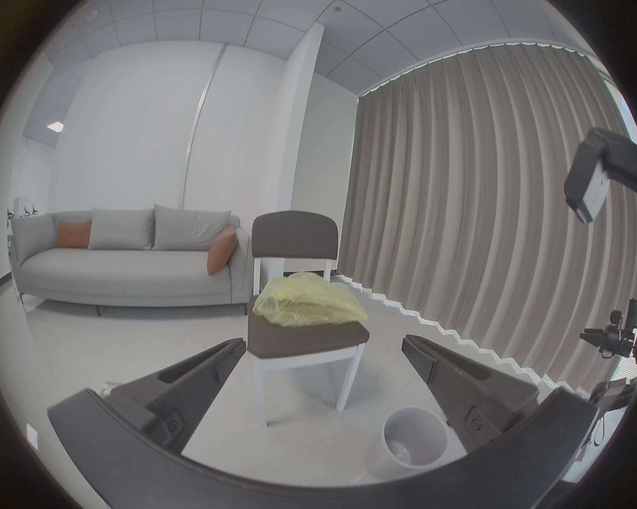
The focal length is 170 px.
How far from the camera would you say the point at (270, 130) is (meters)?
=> Somewhere near 1.551 m.
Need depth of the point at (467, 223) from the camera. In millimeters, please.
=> That's 1158 mm.
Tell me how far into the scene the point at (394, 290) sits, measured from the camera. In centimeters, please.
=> The camera is 179.6 cm from the point at (394, 290).
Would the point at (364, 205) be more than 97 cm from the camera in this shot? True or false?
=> true
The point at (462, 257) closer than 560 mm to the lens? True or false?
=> false
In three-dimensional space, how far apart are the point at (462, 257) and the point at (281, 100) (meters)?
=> roughly 2.224 m
